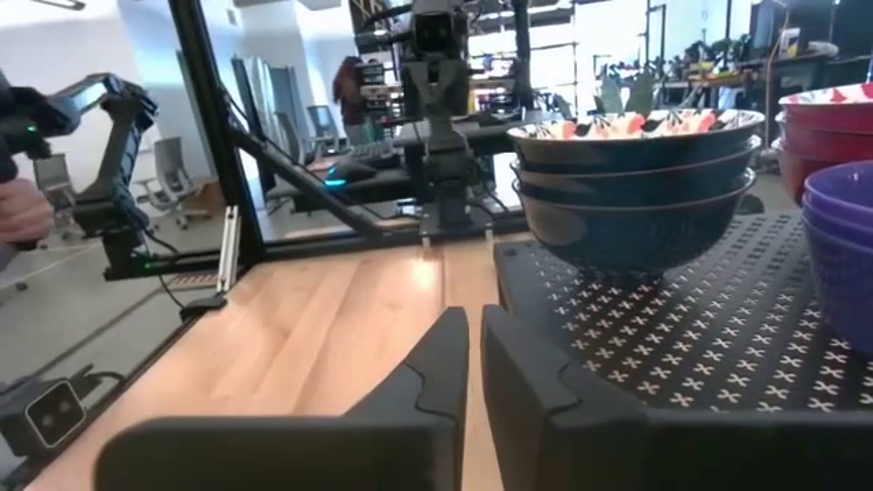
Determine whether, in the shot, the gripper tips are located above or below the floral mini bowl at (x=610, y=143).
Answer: The gripper tips appear below the floral mini bowl at (x=610, y=143) in the shot.
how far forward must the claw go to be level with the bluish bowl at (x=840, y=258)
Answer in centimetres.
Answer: 5.5 centimetres in the pointing direction.
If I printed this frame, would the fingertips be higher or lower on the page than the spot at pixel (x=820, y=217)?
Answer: In the frame, the fingertips appear lower than the spot at pixel (x=820, y=217).
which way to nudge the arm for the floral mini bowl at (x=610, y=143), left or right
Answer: Right!
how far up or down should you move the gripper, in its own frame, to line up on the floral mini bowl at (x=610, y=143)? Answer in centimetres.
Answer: The gripper should go 3.0 centimetres up.
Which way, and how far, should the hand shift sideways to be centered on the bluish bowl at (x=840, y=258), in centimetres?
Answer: About 14.0 centimetres to the right.
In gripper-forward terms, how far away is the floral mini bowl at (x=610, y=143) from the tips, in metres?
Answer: The floral mini bowl at (x=610, y=143): 0.104 metres.
